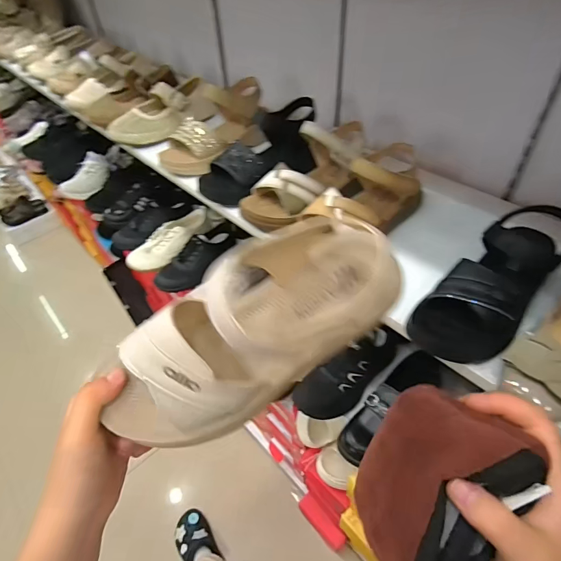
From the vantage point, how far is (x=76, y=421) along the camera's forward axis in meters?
0.248

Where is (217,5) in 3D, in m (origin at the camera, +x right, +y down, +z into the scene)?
(-0.142, -0.615, 0.838)

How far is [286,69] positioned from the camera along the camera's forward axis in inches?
30.37

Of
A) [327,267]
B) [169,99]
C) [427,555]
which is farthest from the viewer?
[169,99]

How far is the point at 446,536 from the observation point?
20.2cm

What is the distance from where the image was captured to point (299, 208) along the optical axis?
52.3 cm

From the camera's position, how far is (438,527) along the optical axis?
199mm

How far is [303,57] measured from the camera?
0.726 m

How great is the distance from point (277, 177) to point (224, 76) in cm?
55.9

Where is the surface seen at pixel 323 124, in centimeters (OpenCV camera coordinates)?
(8.5, -31.2, 74.8)

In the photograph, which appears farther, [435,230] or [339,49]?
[339,49]

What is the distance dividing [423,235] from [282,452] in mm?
976

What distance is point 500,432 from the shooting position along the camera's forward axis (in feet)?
0.641

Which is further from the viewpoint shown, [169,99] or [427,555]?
[169,99]

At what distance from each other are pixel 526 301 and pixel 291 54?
0.629m

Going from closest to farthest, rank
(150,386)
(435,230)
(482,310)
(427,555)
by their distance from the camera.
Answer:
(427,555), (150,386), (482,310), (435,230)

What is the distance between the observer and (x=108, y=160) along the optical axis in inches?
48.62

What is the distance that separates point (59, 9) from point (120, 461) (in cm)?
167.5

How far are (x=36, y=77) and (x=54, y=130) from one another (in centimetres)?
31.1

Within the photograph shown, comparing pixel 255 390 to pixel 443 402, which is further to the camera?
pixel 255 390

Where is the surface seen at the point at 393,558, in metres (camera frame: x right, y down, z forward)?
(0.063, 0.154, 0.208)

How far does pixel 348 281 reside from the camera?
26.1 centimetres

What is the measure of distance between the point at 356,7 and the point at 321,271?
70.5cm
